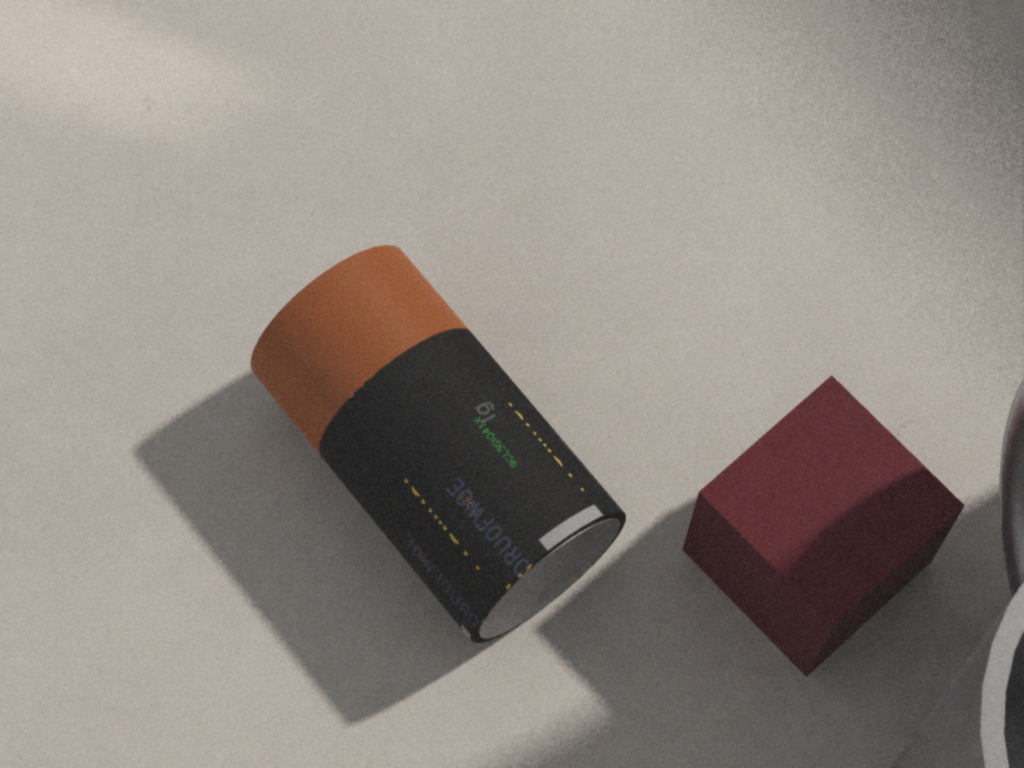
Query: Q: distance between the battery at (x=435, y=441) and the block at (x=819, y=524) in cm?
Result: about 6.3 centimeters
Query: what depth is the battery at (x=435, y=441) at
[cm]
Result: about 40.8 centimeters
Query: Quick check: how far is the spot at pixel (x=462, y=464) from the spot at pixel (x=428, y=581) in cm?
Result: about 2.2 centimeters
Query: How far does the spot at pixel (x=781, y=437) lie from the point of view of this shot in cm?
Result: about 41.2 centimeters
